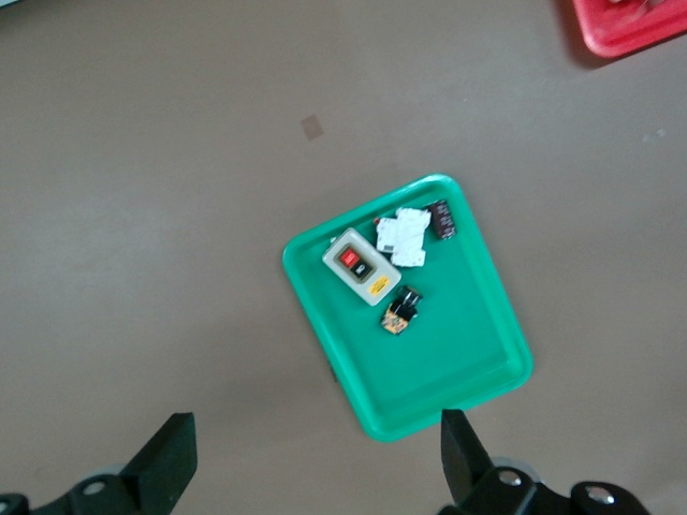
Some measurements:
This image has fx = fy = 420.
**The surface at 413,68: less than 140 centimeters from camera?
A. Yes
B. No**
A

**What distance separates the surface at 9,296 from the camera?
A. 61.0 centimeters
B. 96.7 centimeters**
A

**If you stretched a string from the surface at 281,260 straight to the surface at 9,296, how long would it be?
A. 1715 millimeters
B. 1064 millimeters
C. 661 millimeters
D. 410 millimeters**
D

